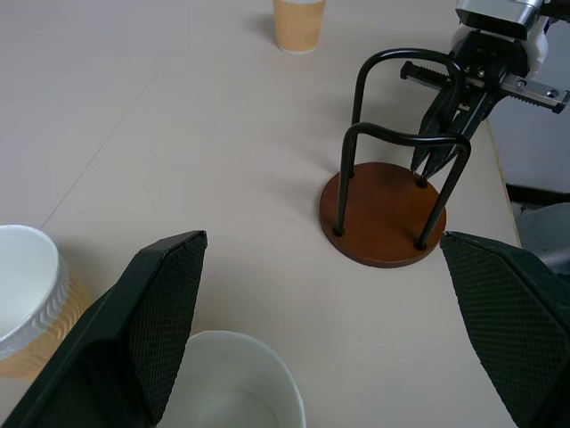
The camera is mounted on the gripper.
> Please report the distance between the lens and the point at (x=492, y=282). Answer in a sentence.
The camera sees the point at (x=492, y=282) at a depth of 7.8 cm.
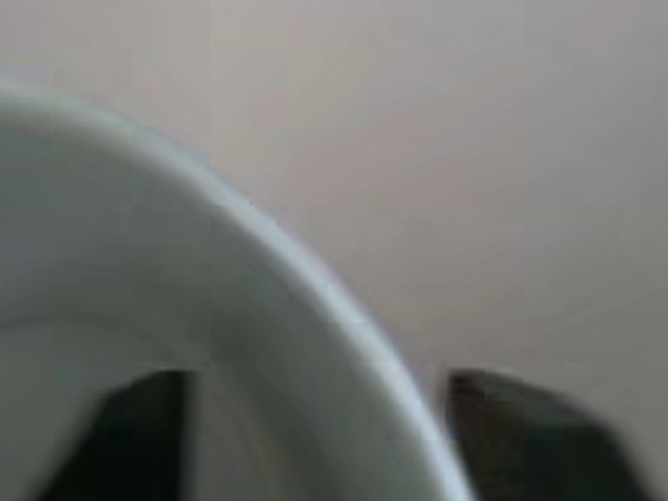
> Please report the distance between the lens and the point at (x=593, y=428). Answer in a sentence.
The camera sees the point at (x=593, y=428) at a depth of 8.3 cm.
